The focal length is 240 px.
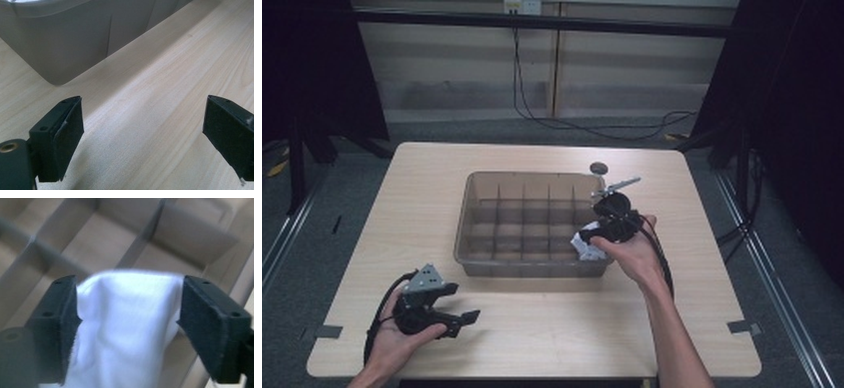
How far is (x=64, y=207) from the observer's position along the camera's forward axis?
168 mm

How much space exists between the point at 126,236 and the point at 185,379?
0.455 ft

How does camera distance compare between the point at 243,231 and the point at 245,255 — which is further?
the point at 243,231

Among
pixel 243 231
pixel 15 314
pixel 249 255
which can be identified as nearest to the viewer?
pixel 249 255

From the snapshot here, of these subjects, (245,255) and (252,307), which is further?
(252,307)

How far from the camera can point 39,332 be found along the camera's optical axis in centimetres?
6.9

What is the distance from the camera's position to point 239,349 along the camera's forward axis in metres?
0.073

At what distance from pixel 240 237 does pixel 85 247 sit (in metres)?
0.121

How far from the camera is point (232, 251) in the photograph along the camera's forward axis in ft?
0.533

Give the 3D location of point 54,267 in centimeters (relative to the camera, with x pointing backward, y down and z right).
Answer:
(-18.7, -2.0, -5.8)

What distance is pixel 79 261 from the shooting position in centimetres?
20.4

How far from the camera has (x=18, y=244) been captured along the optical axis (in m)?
0.195

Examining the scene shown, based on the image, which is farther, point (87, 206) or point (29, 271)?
point (87, 206)

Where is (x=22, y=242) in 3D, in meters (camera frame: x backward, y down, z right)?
(-0.176, -0.039, -0.081)

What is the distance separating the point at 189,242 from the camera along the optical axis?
0.633 feet

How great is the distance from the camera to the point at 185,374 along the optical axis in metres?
0.113

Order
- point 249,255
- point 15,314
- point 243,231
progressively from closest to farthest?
point 249,255 → point 243,231 → point 15,314

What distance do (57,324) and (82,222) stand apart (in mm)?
156

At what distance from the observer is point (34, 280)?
187mm

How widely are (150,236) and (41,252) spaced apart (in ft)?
0.287

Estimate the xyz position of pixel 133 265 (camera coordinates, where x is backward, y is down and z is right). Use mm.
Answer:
(-206, -24, 5)

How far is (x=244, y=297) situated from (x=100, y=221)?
0.465 feet

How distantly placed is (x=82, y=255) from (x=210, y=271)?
106 millimetres
